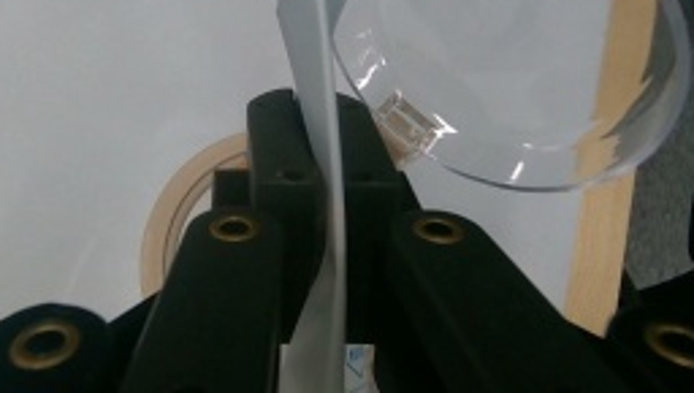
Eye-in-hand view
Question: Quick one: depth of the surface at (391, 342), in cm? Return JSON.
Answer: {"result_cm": 8.3}

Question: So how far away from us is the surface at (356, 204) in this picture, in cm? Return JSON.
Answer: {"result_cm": 8.8}

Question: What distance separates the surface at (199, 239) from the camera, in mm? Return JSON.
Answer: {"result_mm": 75}

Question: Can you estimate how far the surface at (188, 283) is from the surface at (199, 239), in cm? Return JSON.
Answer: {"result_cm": 0.9}

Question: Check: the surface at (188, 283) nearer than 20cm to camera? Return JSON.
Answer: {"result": true}

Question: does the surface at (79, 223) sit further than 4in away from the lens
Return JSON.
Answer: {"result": true}

